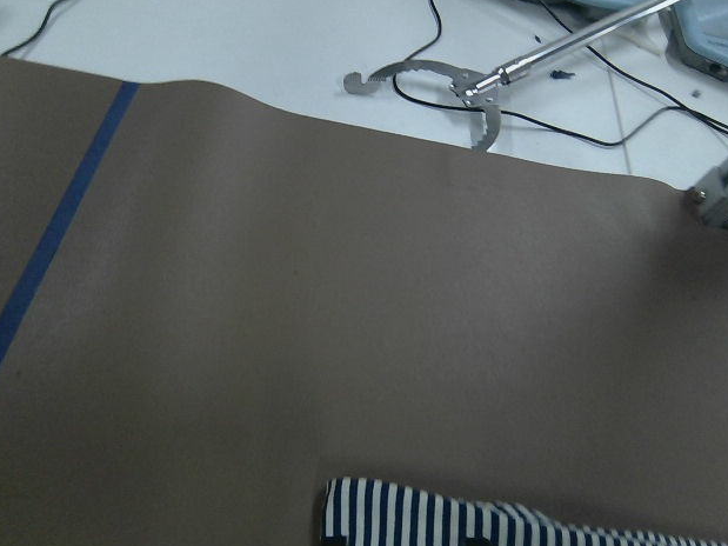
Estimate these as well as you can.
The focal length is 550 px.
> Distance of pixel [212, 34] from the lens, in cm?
53.1 cm.
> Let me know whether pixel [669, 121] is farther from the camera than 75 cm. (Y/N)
N.
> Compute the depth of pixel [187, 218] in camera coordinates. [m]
0.291 m.
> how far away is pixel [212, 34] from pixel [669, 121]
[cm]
47.9 cm.
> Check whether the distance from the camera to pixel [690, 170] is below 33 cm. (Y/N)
N.
